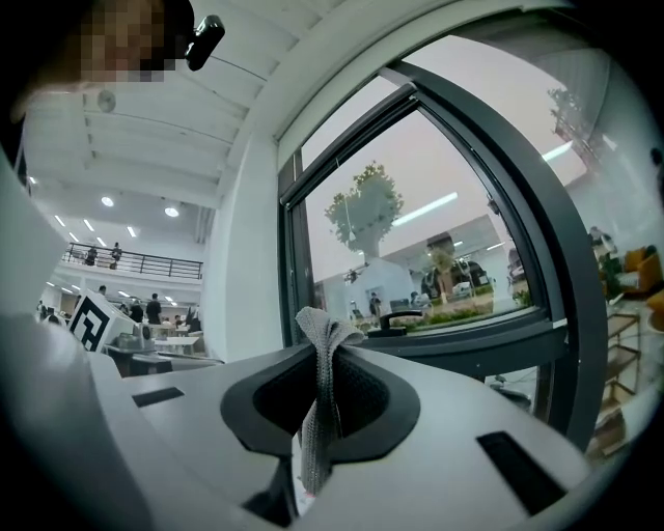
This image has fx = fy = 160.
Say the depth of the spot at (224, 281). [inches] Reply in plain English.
22 inches from the camera.

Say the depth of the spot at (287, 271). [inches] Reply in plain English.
29 inches from the camera.

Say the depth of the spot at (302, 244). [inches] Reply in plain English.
32 inches from the camera.

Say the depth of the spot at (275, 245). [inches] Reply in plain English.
31 inches from the camera.

